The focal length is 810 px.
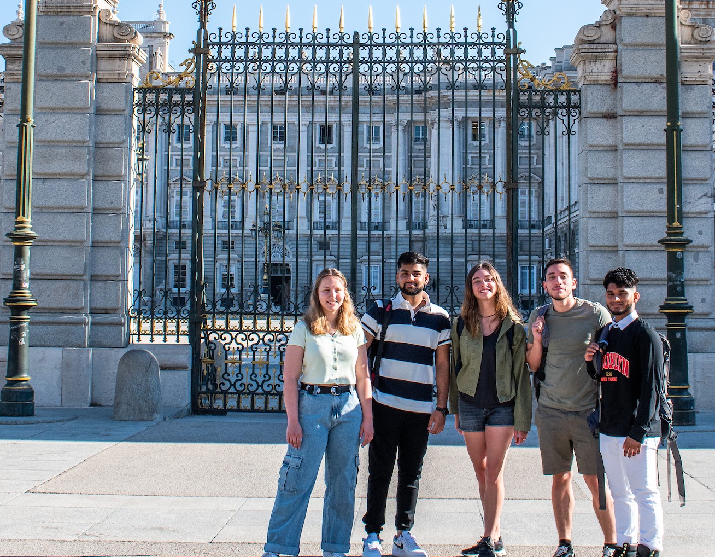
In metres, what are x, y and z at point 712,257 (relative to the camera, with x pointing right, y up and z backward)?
(4.61, 0.27, -10.40)

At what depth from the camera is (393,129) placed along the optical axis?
96.0ft

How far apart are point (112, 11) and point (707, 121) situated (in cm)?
808

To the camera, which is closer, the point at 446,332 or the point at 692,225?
the point at 446,332

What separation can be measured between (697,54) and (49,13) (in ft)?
27.9

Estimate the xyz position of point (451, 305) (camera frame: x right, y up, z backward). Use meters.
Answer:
(1.19, -0.34, -10.21)

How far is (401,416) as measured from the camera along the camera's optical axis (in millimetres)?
5029

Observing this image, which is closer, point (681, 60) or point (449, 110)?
point (681, 60)

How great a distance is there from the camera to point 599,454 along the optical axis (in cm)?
478

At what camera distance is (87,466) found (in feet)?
23.9

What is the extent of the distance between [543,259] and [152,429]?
500 cm

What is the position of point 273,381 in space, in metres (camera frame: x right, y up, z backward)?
(-1.18, -1.45, -11.40)

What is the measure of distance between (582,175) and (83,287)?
670 centimetres

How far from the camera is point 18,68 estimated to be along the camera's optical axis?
10.7 meters

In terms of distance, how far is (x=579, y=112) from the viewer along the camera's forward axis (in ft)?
35.1

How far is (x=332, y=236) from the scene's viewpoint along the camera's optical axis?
2998 cm

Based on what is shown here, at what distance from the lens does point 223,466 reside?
7.40 meters

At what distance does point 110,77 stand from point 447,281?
56.2ft

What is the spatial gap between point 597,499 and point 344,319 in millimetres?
1834

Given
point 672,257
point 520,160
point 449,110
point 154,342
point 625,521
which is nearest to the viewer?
point 625,521

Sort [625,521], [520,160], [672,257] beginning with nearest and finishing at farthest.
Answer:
[625,521] < [672,257] < [520,160]

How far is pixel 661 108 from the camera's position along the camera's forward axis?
408 inches

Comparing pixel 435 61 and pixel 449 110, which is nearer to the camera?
pixel 435 61
